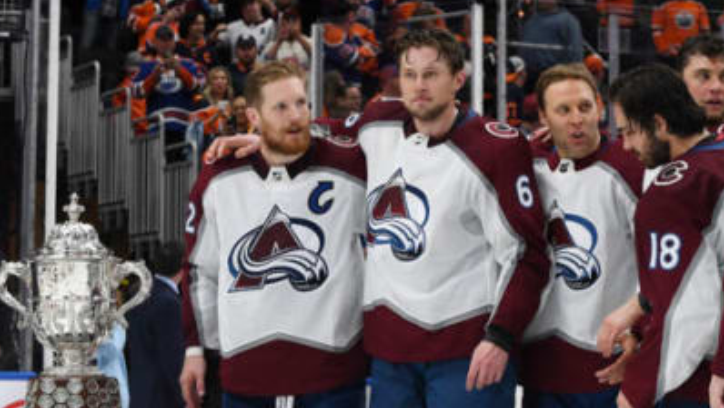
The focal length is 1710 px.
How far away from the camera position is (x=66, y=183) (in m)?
9.74

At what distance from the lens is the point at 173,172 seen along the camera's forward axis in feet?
34.0

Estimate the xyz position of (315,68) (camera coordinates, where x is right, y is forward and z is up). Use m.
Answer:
(-0.25, 9.43, 0.74)

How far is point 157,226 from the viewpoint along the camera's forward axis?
10.5 meters

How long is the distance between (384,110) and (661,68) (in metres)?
0.88

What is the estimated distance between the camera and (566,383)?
4.88 meters

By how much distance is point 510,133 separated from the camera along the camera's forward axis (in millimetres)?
4989

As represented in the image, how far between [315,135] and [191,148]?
5160mm

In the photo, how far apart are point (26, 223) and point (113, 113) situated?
2.06m

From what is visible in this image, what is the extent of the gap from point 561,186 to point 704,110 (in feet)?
1.55

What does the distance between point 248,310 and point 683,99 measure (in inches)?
55.1

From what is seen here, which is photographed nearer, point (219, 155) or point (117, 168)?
point (219, 155)

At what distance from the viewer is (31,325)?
497cm

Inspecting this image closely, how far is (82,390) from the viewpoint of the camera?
15.4 ft

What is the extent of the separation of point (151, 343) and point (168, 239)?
2.51 meters

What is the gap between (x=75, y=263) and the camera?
4.90 meters

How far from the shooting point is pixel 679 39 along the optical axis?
9988 millimetres

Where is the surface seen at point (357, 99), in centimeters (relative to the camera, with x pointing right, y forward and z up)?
(-2, 937, 57)

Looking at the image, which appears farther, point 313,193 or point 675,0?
point 675,0

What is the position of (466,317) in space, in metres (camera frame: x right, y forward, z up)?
(0.30, 4.88, -0.32)

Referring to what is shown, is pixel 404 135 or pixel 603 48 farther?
pixel 603 48
